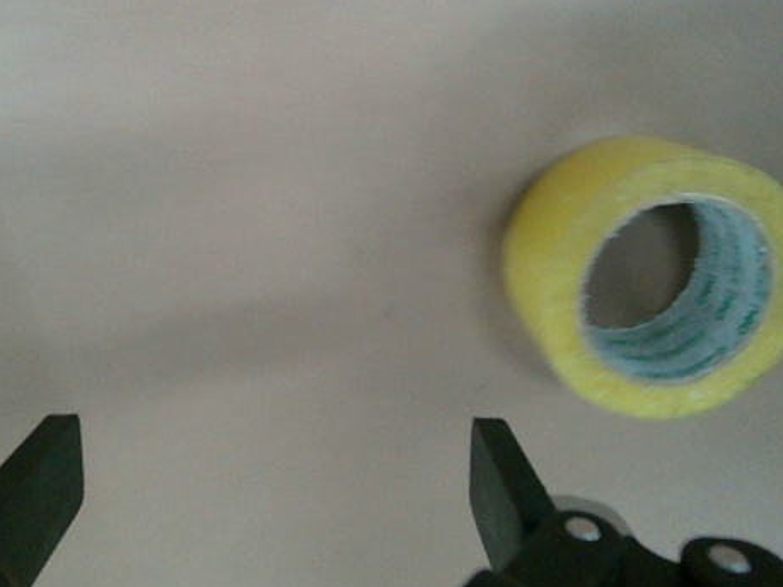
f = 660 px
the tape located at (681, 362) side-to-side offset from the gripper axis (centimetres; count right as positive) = 16
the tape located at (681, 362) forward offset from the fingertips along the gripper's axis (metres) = 0.11
